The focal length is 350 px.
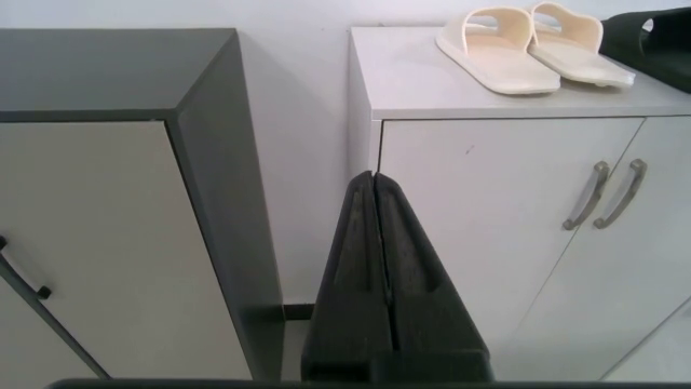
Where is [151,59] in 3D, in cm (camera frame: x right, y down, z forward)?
(-20.8, -15.0, 37.1)

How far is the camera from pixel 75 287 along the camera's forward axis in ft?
1.30

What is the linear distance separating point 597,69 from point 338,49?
0.30 m

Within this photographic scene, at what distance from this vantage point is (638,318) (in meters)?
0.50

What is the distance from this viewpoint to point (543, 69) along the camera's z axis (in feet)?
1.05

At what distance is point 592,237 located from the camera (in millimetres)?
383

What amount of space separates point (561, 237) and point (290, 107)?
0.40 m

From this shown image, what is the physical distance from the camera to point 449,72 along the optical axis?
34.3 cm

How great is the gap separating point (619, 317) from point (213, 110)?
1.975 ft

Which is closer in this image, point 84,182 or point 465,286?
point 84,182

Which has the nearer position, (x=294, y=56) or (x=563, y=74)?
(x=563, y=74)

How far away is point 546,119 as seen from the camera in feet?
0.95

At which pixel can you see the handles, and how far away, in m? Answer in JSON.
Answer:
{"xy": [594, 196], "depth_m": 0.338}

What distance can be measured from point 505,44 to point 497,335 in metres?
0.38

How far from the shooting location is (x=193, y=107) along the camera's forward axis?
1.035 feet

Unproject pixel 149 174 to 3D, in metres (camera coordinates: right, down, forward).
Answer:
(-0.173, -0.023, 0.307)

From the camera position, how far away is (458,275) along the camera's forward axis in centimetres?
41.3
